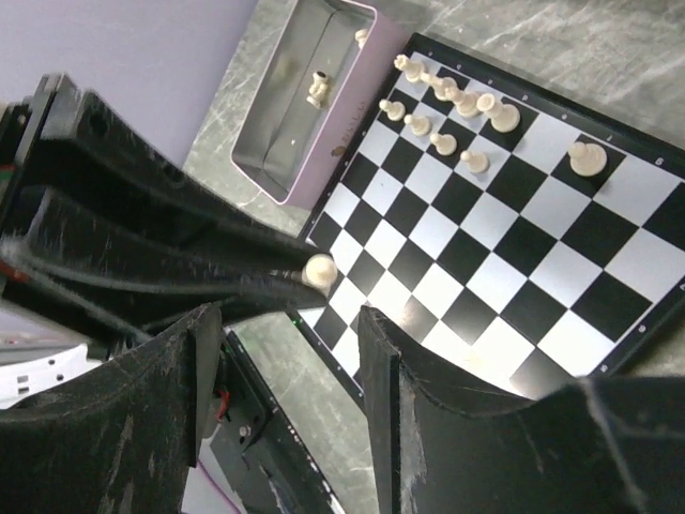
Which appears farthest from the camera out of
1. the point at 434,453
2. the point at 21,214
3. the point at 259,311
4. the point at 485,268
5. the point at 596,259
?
the point at 485,268

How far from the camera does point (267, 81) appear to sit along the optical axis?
48.1cm

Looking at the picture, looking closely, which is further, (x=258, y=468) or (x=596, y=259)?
(x=258, y=468)

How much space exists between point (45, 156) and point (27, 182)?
0.038 ft

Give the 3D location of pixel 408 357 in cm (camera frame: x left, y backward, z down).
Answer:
(-1.3, -9.5, 2.0)

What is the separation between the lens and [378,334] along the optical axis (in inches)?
4.27

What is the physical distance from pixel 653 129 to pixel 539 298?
124 mm

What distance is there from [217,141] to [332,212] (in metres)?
0.253

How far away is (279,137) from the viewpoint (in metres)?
0.521

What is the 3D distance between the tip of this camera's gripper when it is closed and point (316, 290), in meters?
0.049

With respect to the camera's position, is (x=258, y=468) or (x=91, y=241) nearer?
(x=91, y=241)

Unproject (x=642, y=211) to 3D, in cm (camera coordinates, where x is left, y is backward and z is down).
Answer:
(-17.6, -28.5, -2.7)

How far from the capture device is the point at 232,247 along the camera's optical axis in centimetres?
19.2

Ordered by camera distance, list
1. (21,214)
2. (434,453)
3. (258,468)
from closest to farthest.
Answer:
(434,453)
(21,214)
(258,468)

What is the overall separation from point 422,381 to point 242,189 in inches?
20.14

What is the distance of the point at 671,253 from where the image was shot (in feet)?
0.902

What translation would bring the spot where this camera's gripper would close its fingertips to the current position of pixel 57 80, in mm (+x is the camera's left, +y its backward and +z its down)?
(81, -3, -79)

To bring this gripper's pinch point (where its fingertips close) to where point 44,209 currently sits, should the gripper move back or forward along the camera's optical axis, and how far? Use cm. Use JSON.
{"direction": "back", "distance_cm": 2.3}

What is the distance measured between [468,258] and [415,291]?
50 mm

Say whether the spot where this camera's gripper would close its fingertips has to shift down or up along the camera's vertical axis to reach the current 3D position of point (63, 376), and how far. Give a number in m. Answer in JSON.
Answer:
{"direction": "down", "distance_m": 0.090}

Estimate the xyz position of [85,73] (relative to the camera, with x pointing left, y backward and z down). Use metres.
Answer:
(0.309, -0.530, -0.220)

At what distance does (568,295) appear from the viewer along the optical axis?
0.306m

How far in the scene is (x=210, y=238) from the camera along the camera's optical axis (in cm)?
18.7

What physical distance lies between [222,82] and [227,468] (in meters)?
0.489

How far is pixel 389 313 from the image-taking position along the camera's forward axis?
1.283 feet

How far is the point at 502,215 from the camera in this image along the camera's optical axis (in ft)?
1.109

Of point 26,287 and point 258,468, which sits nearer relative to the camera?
point 26,287
